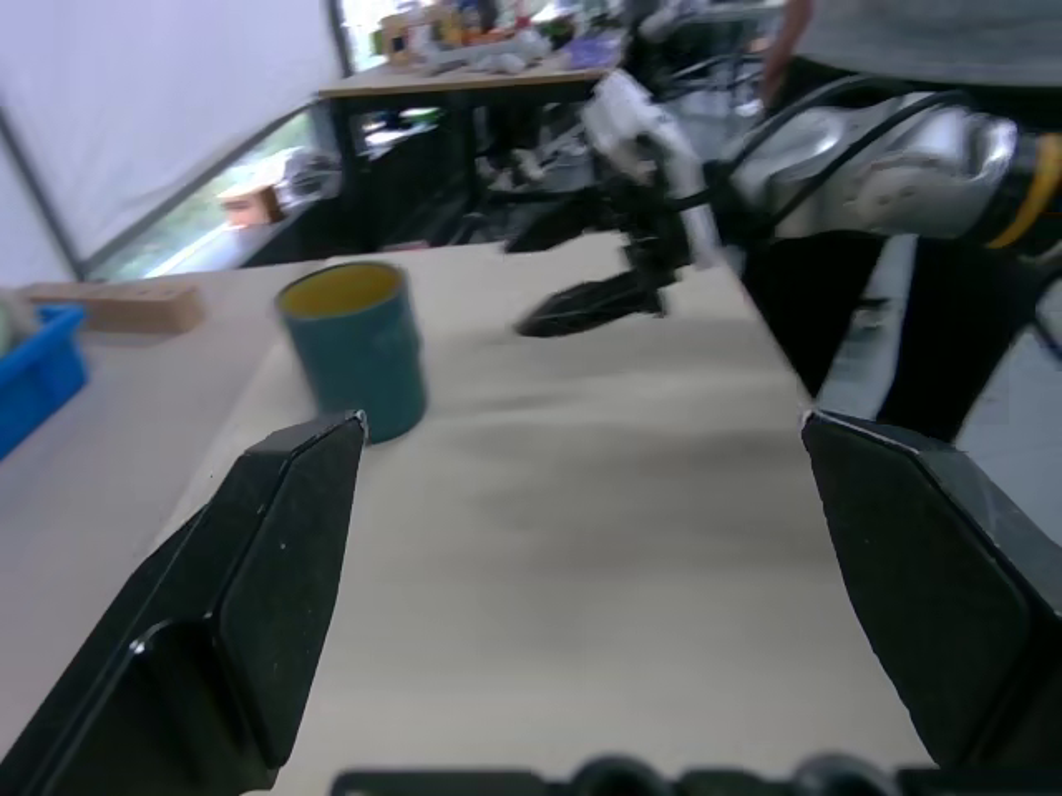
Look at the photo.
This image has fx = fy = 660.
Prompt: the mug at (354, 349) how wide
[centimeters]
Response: 7.3 cm

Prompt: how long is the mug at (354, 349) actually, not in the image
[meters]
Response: 0.113 m

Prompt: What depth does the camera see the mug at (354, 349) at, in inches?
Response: 14.7 in

